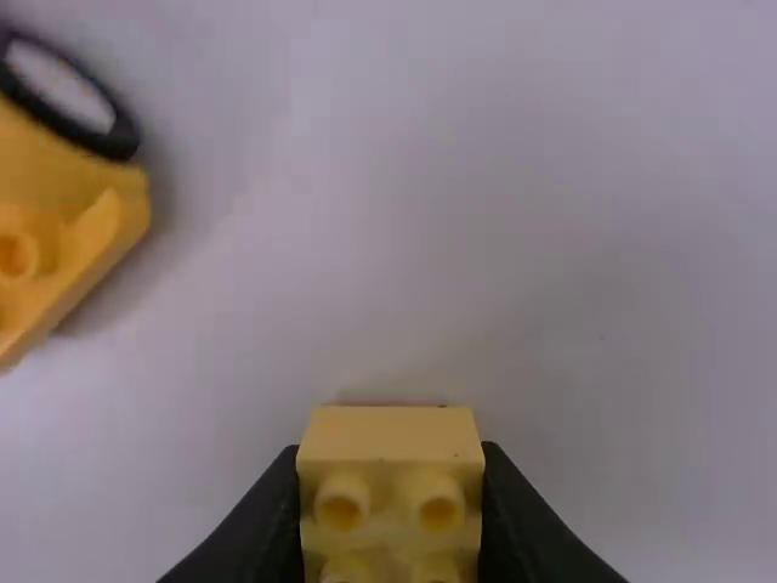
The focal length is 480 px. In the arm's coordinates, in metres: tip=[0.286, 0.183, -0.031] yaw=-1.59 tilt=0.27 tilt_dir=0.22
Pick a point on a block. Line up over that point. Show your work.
Block: at (391, 430)
Spot straight below the gripper: (393, 471)
Offset right in the image ≈ 0.000 m
Offset up in the image ≈ 0.013 m
Image right, in the arm's axes = (cos(yaw), sin(yaw)) = (cos(-1.59), sin(-1.59)) = (-0.019, -1.000)
Image up, in the arm's axes = (-sin(yaw), cos(yaw)) = (1.000, -0.019)
Move = offset right × image right + offset up × image up = 0.000 × (-0.019, -1.000) + 0.013 × (1.000, -0.019) = (0.013, 0.000) m
Target = tip + move = (0.286, 0.183) + (0.013, 0.000) = (0.299, 0.183) m
Length of the move = √(0.013² + 0.000²) = 0.013 m
Lined up before moving (within 0.02 m)? 0.013 < 0.02, so yes
